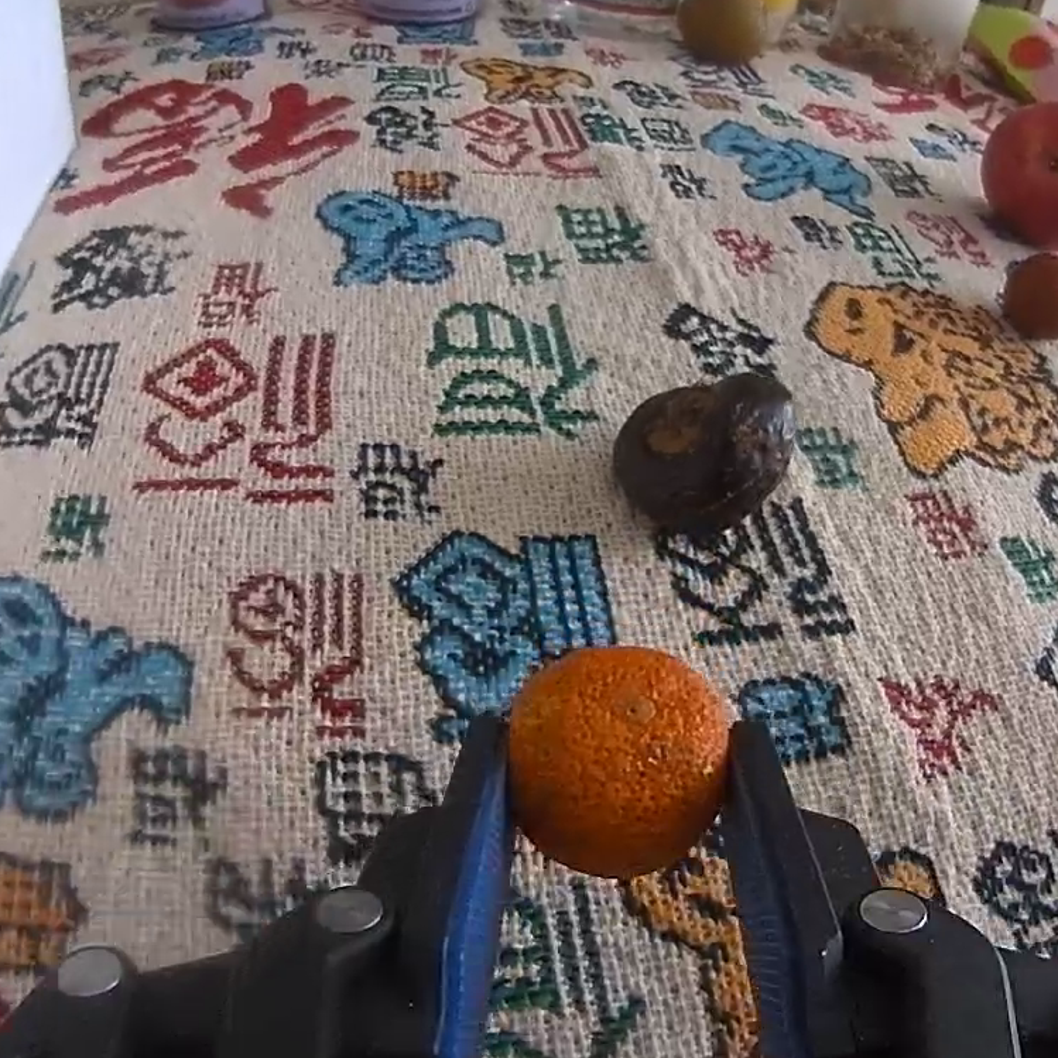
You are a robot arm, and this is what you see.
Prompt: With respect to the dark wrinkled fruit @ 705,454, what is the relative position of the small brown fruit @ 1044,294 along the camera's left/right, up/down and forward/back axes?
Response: 5 inches right / 3 inches up / 4 inches forward

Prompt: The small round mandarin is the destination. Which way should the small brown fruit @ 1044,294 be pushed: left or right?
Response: left

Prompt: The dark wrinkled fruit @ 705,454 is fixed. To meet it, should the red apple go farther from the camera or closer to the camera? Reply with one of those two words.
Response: closer

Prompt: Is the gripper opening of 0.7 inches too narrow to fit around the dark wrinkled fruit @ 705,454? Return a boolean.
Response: true

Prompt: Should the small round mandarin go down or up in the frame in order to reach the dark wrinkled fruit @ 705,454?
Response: up

